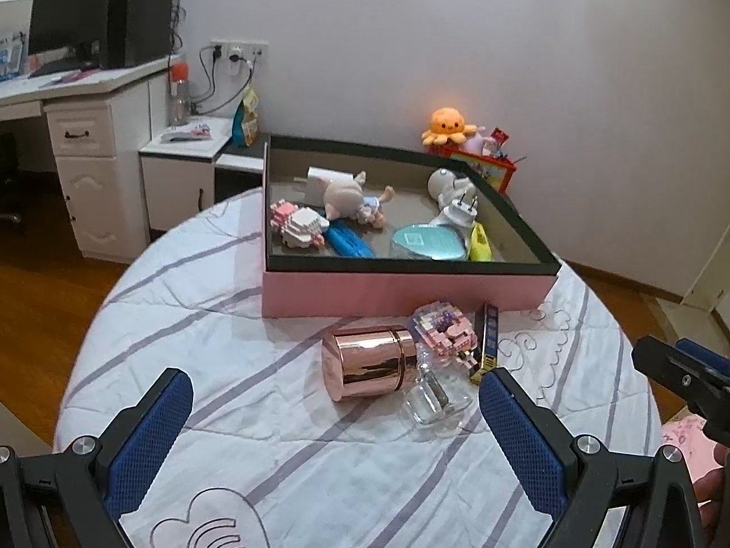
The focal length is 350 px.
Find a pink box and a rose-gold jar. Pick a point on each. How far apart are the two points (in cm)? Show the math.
Pink box: at (397, 291), depth ≈ 27.1 cm
Rose-gold jar: at (367, 364), depth ≈ 20.5 cm
Offset in the image plane ≈ 5.1 cm
Depth offset = 27.1 - 20.5 = 6.6 cm
Straight-line distance = √(offset in the image plane² + depth offset²) = √(5.1² + 6.6²) = 8.3 cm
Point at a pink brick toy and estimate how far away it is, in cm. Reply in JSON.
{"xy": [446, 334], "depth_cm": 25.4}
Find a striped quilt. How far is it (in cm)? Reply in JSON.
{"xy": [341, 491], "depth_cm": 17.2}
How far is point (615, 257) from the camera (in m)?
1.70
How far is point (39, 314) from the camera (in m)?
0.95
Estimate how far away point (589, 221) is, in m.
1.57
